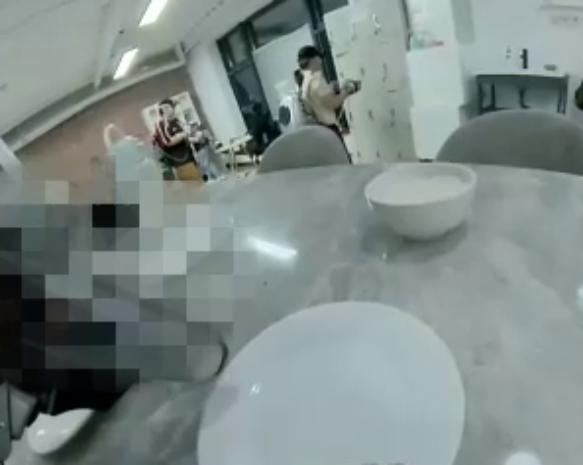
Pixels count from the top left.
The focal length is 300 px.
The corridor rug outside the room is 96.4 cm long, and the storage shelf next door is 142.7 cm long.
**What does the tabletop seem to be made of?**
The tabletop seems to be made of grey stone or a marble-like material.

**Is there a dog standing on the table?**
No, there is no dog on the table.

**distance from camera to pixel (375, 106)? (in cm)**
308.6 centimetres

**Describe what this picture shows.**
A grey table with white dishes on it stands in a bright indoor room, with chairs and people in the background and part of the view pixelated.

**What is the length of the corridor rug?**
96.4 cm

